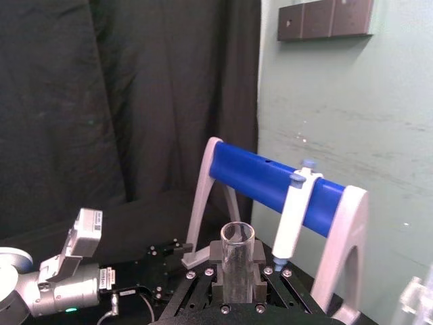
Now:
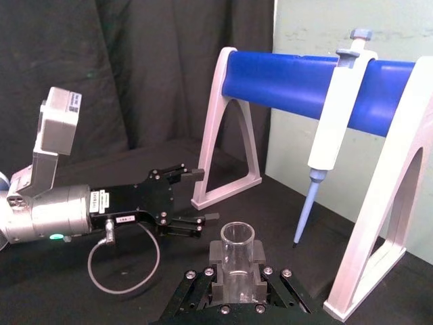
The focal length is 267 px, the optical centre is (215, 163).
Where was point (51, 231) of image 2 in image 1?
[68, 306]
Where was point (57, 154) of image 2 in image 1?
[81, 257]
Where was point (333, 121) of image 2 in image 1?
[290, 224]
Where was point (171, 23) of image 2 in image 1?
[168, 94]
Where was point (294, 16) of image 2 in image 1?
[275, 87]
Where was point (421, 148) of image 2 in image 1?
[356, 246]
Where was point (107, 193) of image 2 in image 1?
[113, 270]
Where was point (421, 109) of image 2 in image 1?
[348, 225]
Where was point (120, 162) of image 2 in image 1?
[118, 215]
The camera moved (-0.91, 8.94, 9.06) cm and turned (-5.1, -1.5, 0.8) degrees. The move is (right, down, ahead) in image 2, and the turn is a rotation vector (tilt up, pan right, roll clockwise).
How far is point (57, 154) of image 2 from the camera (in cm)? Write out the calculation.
In image 1: (81, 257)
Lens distortion: small
Corrected for the turn = (81, 257) rotated by (5.1, 1.5, -0.8) degrees = (94, 232)
Parallax in y = 232 − 154 = 78 px
Pixels from centre = 232 − 163 = 69 px
Depth = (focal length × move down − pixels from centre × move ahead) ÷ parallax = (267 × 8.94 − 69 × 9.06) ÷ 78 = (2386.98 − 625.14) ÷ 78 = 1761.84 ÷ 78 = 22.6 cm
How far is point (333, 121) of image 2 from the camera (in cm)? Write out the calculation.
In image 1: (290, 224)
Lens distortion: small
Corrected for the turn = (290, 224) rotated by (5.1, 1.5, -0.8) degrees = (297, 199)
Parallax in y = 199 − 121 = 78 px
Pixels from centre = 199 − 163 = 36 px
Depth = (focal length × move down − pixels from centre × move ahead) ÷ parallax = (267 × 8.94 − 36 × 9.06) ÷ 78 = (2386.98 − 326.16) ÷ 78 = 2060.82 ÷ 78 = 26.4 cm
